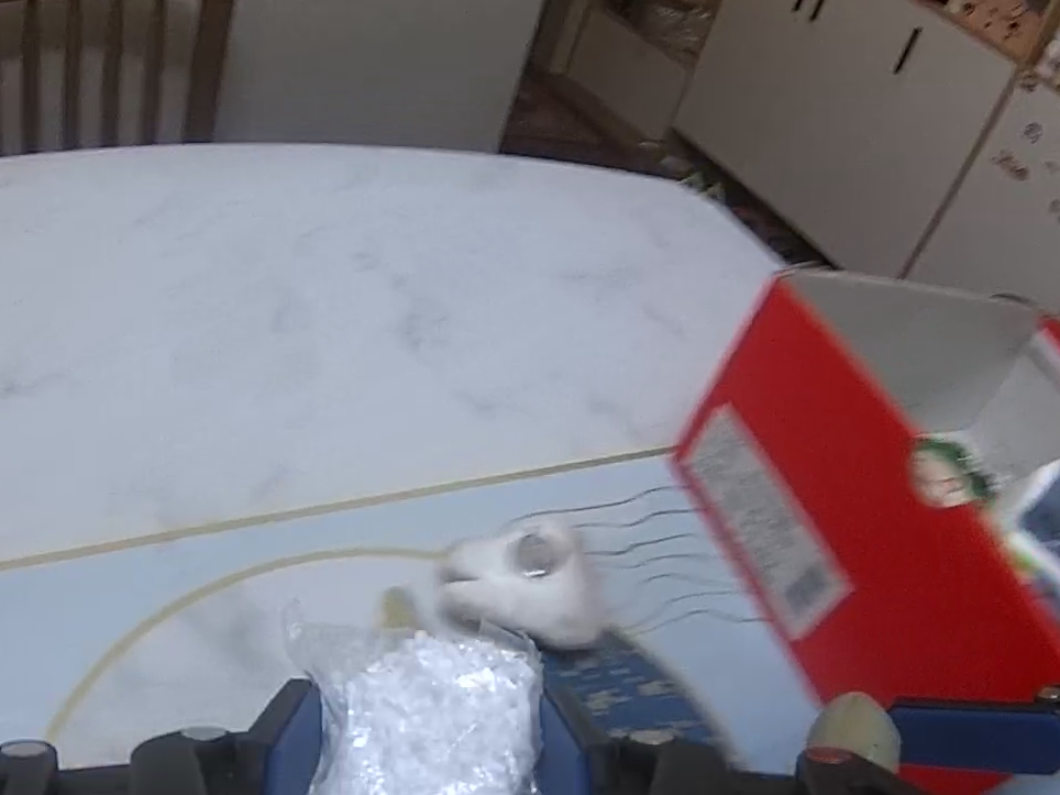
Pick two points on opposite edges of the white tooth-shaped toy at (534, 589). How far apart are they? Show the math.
True span ~ 5.2 cm
Opposite edges: (445, 613), (592, 575)
Apparent span = sqrt((592 - 445)**2 + (613 - 575)**2) = 152 px
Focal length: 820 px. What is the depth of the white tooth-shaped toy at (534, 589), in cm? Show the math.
Depth = focal length * true span / apparent span = 820 * 5.2 / 152 = 28.1 cm
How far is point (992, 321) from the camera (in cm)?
38.7
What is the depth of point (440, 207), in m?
0.479
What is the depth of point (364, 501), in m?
0.313
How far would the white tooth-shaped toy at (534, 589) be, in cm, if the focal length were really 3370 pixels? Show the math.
Depth = focal length * true span / apparent span = 3370 * 5.2 / 152 = 115.3 cm
